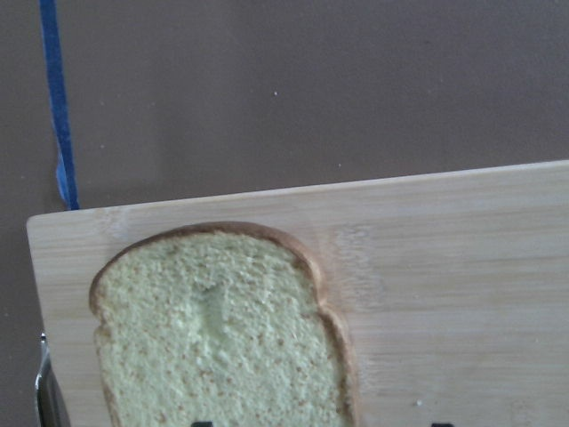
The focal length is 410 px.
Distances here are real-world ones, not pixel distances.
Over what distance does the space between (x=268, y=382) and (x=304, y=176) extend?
0.301ft

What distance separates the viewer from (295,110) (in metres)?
0.189

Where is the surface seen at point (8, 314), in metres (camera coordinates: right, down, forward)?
(-0.161, 0.059, 0.237)

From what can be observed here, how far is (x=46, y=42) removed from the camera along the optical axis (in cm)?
21.1

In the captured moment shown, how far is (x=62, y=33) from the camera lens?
0.686 feet

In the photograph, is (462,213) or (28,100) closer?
(462,213)

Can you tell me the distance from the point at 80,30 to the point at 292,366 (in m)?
0.192

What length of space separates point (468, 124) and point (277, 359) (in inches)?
5.03

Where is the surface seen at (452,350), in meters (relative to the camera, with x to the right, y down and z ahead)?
(0.070, 0.058, 0.172)

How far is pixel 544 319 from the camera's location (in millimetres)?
163

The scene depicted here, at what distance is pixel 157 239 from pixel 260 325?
5.6 cm

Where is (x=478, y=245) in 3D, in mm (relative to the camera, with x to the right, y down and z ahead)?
(78, 14, 165)

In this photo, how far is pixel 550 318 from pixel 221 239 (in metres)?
0.135

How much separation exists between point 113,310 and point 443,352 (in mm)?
143

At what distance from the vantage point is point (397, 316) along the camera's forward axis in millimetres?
175

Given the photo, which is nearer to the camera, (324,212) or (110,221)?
(324,212)

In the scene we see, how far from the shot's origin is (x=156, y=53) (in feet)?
0.656

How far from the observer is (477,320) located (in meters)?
0.168

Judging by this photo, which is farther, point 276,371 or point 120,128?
point 120,128

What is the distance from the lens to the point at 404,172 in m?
0.182

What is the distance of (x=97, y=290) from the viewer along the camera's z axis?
18.2cm
